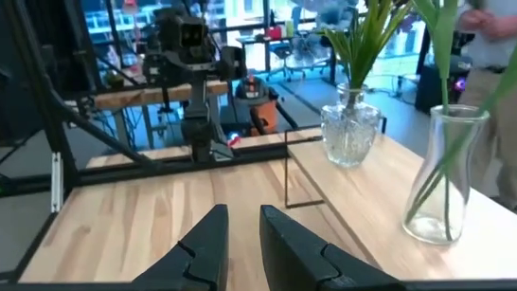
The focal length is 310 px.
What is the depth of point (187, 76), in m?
0.555
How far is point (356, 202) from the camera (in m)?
0.417
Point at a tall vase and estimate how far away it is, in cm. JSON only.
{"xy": [437, 199], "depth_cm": 32.0}
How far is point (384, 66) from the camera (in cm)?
451.4
